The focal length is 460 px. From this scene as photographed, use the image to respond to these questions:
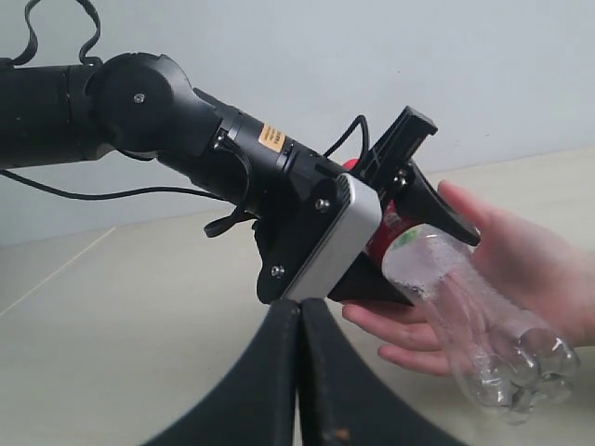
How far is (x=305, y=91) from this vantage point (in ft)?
2.373

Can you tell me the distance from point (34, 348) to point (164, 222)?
1.173 ft

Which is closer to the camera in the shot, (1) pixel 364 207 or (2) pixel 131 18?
(1) pixel 364 207

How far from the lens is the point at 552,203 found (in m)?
0.528

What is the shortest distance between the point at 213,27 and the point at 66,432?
1.891 feet

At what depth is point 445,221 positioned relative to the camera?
0.871ft

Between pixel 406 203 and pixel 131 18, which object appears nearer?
pixel 406 203

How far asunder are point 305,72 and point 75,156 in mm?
467

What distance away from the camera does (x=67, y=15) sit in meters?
0.782

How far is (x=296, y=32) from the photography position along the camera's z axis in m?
0.678

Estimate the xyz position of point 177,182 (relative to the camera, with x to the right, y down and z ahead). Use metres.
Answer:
(-0.238, -0.046, 0.918)

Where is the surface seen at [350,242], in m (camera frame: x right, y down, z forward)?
(0.028, 0.019, 0.233)

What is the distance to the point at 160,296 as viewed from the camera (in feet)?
2.241

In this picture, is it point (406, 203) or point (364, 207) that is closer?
point (364, 207)

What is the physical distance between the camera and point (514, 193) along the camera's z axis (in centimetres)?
57.7

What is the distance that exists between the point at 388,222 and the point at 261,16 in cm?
50.5

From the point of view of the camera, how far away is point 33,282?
946mm
